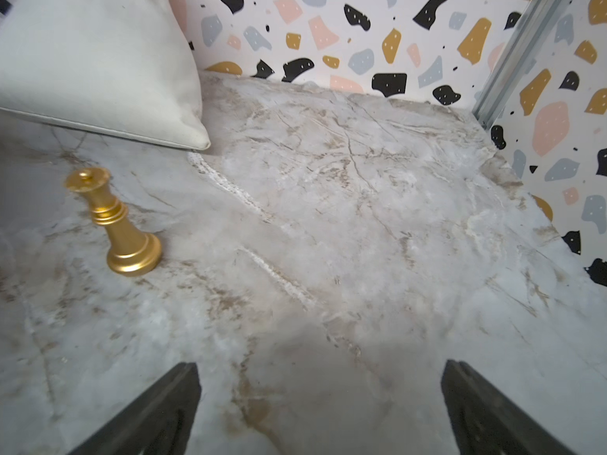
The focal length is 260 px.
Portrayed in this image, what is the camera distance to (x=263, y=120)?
0.310 m

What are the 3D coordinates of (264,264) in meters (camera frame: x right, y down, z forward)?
(-0.028, 0.025, 0.192)

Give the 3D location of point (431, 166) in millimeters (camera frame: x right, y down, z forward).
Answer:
(146, -64, 286)

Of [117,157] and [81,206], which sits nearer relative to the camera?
[81,206]

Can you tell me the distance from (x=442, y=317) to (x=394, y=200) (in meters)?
0.109

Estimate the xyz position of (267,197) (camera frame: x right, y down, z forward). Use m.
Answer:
(-0.030, -0.025, 0.234)

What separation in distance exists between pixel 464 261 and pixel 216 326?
193mm

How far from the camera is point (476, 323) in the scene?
176 millimetres

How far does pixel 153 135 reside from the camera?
0.240m

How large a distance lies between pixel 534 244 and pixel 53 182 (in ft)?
1.351

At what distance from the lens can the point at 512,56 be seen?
13.91 inches

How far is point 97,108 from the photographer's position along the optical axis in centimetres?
22.8

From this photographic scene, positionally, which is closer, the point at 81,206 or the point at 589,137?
the point at 81,206

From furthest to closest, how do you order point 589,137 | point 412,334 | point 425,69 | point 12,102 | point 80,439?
point 425,69
point 589,137
point 12,102
point 412,334
point 80,439

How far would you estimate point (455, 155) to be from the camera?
306mm

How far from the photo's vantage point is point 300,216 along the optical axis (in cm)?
22.4

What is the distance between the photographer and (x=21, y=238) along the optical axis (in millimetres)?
189

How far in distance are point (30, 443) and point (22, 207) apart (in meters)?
0.151

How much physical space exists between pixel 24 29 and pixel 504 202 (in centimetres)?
43.8

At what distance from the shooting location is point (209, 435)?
132 millimetres

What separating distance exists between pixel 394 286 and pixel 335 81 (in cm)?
34.0

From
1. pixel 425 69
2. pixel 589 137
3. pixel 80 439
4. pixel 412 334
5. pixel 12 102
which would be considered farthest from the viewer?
pixel 425 69

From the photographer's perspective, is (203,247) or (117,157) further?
(117,157)
